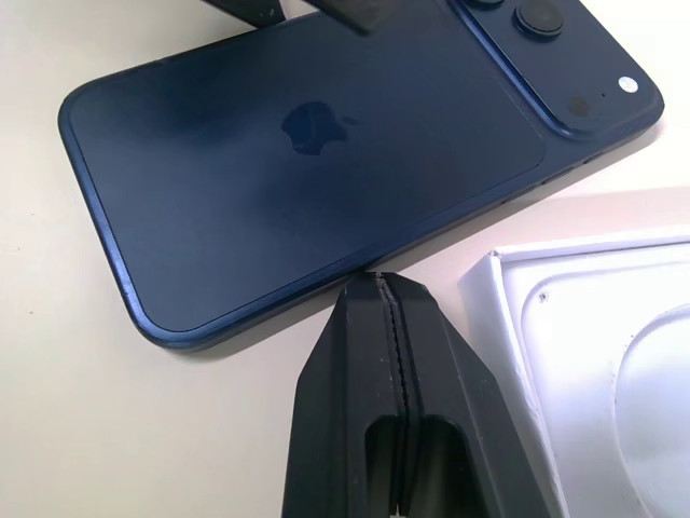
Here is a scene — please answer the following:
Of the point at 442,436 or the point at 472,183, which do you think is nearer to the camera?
the point at 442,436

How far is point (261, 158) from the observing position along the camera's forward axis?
0.326ft

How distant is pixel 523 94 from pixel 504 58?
0.49 inches

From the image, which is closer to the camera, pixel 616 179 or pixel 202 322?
pixel 202 322

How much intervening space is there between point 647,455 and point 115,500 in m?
0.108

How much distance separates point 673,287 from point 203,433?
0.111 m

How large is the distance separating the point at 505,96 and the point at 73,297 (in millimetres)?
121

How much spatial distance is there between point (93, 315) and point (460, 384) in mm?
83

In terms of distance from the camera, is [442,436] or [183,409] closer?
[442,436]

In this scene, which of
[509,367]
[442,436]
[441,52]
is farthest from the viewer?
[441,52]

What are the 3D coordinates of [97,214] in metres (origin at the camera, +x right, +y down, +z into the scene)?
(-0.053, -0.010, 0.093)

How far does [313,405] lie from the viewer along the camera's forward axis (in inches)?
2.39

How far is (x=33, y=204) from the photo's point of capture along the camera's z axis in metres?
0.106

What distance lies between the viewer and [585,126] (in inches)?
4.61

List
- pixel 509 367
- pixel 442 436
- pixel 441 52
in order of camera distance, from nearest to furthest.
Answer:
pixel 442 436, pixel 509 367, pixel 441 52

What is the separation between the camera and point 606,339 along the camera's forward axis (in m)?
0.093

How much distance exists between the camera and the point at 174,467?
8.7 cm

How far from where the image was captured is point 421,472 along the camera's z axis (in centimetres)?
6.0

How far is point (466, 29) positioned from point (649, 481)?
12.1cm

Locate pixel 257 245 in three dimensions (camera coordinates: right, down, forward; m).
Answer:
(-0.018, -0.003, 0.091)

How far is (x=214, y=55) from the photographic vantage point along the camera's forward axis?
0.112 m

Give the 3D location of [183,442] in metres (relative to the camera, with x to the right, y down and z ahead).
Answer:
(-0.033, 0.039, 0.089)

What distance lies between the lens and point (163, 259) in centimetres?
9.0
